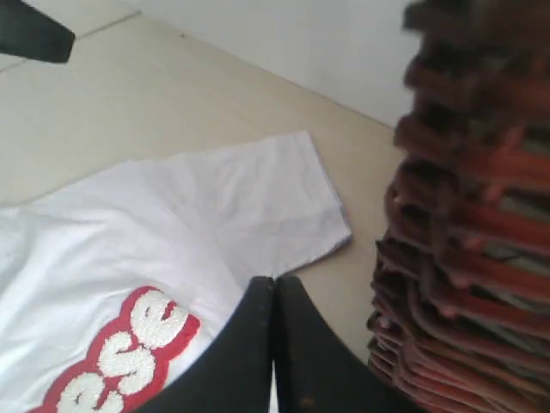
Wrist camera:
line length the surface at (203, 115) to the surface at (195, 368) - 0.489 m
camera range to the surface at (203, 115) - 0.540 m
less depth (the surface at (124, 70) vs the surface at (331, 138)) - the surface at (331, 138)
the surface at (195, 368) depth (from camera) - 0.073 m
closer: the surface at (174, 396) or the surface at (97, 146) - the surface at (174, 396)
